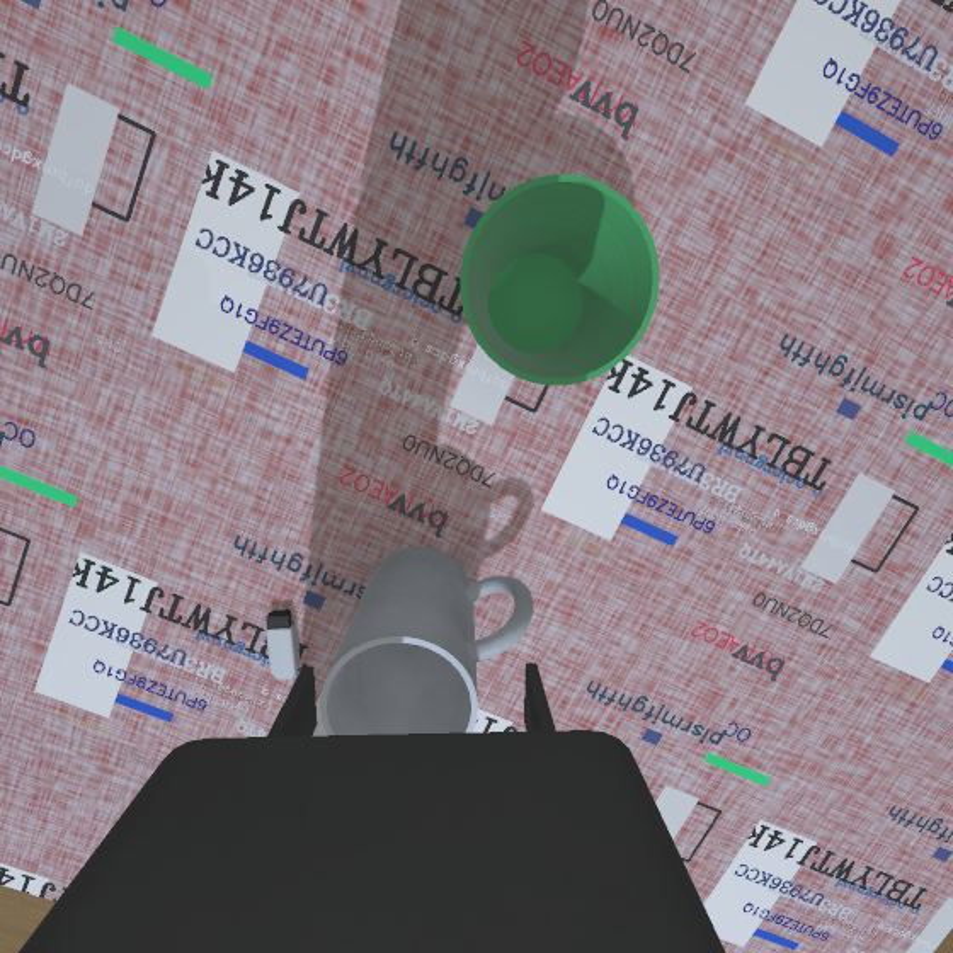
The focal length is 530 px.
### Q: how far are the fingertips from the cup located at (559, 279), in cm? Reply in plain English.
Straight-line range from the fingertips to the cup located at (559, 279): 24.0 cm.

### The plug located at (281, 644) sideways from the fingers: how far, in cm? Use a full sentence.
The side offset from the fingertips to the plug located at (281, 644) works out to 10.2 cm to the left.

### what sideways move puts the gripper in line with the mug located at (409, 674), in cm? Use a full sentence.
Taken left-right from the claw, the mug located at (409, 674) is located 1.7 cm to the left.

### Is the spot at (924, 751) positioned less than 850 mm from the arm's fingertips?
Yes

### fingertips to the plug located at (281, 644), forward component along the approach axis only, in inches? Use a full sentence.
Projected onto the approach axis, the distance from the fingertips to the plug located at (281, 644) comes to 6.7 in.

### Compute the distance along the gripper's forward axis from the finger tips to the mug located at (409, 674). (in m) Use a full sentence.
Ignoring sideways offset, the mug located at (409, 674) is ahead of the fingertips along the tool axis by 0.143 m.

